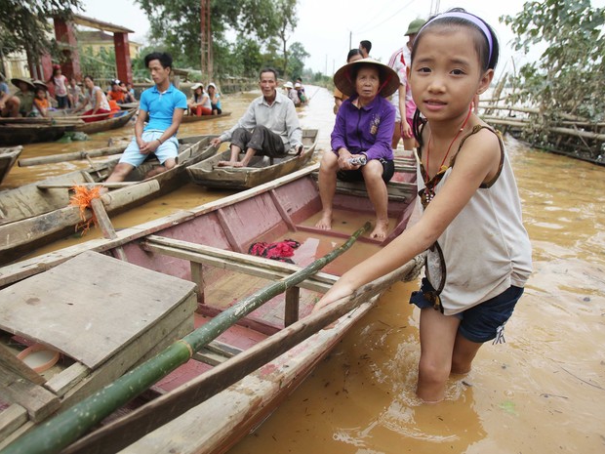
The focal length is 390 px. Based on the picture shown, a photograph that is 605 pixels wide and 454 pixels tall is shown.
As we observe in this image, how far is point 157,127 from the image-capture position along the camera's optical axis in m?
4.83

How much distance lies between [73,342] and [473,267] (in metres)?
1.45

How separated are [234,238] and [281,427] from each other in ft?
4.99

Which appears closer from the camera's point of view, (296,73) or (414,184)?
(414,184)

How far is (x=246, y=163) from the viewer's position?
500 cm

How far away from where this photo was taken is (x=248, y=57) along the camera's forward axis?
3221 centimetres

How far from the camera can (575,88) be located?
890 centimetres

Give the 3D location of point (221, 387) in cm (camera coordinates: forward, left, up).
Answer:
(85, 18, -35)

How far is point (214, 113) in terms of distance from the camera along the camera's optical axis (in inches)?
497

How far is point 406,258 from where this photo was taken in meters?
1.32

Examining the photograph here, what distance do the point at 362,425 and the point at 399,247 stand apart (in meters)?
1.01

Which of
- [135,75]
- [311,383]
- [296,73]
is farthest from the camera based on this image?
[296,73]

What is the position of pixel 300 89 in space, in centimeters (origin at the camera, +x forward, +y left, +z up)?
(2078, 14, 725)

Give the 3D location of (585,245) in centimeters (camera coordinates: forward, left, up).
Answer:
(405, -285, -19)

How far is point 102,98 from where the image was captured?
974 cm

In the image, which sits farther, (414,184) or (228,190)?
(228,190)

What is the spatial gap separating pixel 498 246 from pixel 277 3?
3625cm

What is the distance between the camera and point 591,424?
1908 millimetres

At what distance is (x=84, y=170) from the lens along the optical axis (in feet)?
14.1

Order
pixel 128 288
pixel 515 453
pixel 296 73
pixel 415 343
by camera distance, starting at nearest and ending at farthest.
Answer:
pixel 128 288 → pixel 515 453 → pixel 415 343 → pixel 296 73

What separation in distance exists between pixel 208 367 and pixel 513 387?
1619 millimetres

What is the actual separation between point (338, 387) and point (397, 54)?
4.03 meters

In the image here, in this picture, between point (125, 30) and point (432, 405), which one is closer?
point (432, 405)
